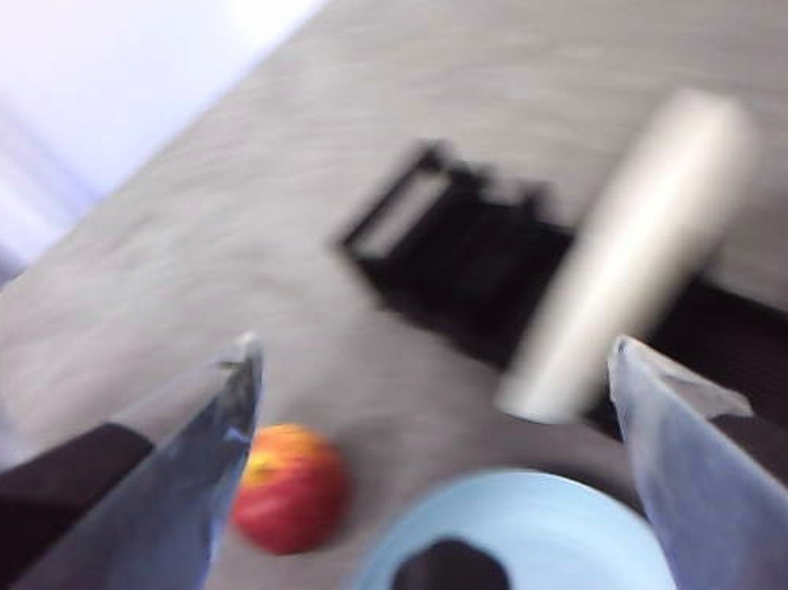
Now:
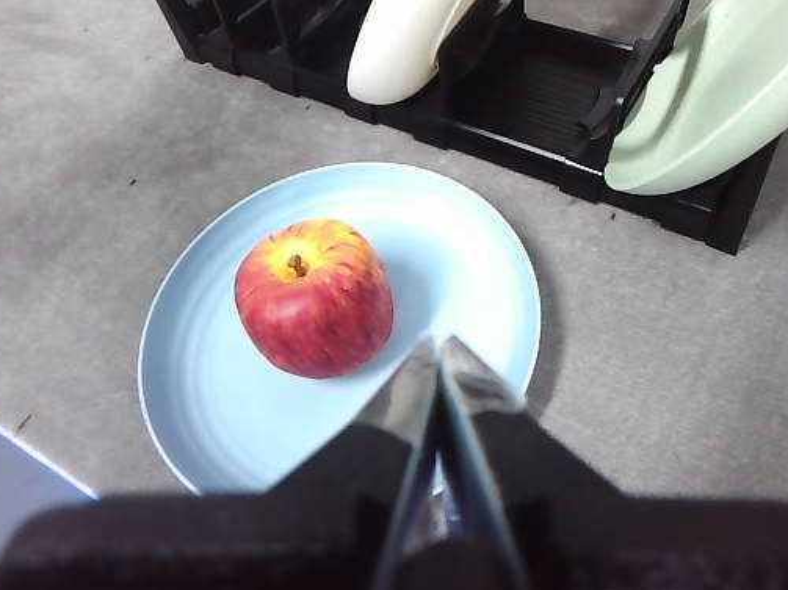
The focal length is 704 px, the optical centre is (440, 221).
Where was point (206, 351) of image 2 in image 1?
out of view
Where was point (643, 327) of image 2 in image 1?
out of view
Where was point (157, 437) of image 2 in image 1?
out of view
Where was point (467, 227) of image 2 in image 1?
[649, 566]
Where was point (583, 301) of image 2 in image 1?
out of view
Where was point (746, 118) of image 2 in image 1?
out of view
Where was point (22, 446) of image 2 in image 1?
out of view
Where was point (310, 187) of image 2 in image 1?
[485, 490]
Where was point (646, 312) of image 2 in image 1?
out of view
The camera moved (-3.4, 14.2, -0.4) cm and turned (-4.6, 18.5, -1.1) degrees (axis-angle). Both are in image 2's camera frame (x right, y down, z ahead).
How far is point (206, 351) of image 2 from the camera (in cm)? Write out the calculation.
Same point in image 1: out of view, so can't triangulate
Depth by eye ≈ 36.6 cm
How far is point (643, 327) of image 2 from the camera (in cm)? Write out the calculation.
Same point in image 1: out of view, so can't triangulate
Depth by eye ≈ 35.5 cm
